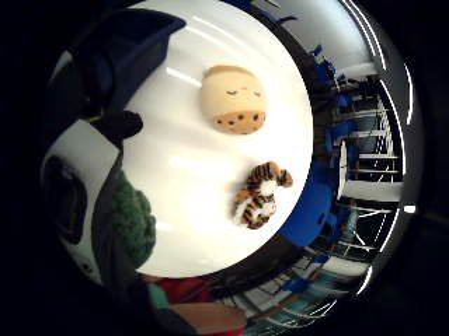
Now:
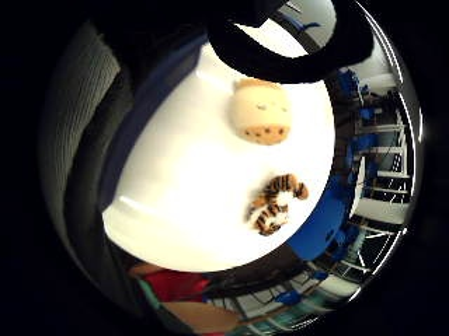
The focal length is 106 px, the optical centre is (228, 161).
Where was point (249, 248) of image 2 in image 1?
[240, 244]
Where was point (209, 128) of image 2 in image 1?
[179, 120]
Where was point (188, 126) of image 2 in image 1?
[156, 121]
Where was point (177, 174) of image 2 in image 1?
[149, 174]
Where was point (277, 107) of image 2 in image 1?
[248, 91]
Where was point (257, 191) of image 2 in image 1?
[239, 183]
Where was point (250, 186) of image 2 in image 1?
[229, 179]
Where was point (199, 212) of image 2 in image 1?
[180, 213]
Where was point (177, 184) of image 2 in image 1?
[150, 185]
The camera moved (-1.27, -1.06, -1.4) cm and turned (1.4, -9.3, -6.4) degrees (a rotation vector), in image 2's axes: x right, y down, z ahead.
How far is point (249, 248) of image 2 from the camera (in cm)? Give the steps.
Same point in image 1: (240, 244)
Lens distortion: too large to triangulate
Depth ≈ 24.6 cm
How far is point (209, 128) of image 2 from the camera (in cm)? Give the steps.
Same point in image 1: (179, 120)
Lens distortion: too large to triangulate
Depth ≈ 18.7 cm
